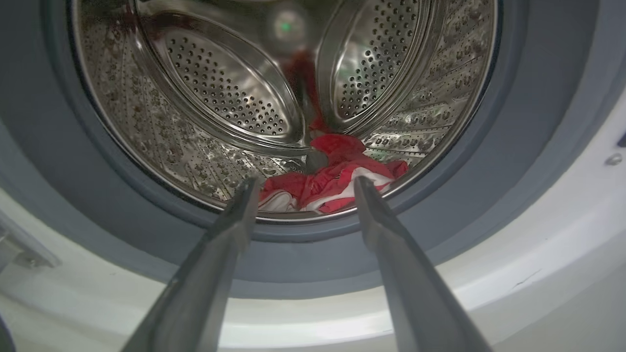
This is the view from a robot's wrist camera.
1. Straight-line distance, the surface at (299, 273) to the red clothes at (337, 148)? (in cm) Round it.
I'd say 32 cm.
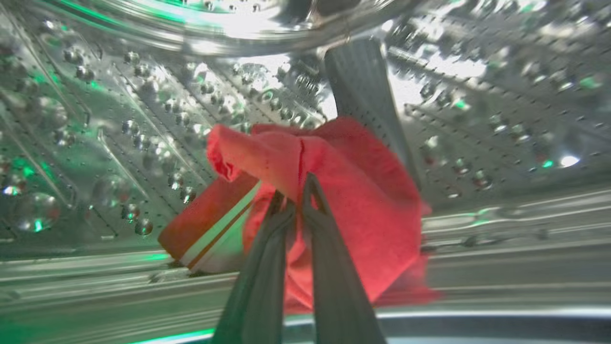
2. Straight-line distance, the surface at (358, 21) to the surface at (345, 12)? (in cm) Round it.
I'd say 2 cm.
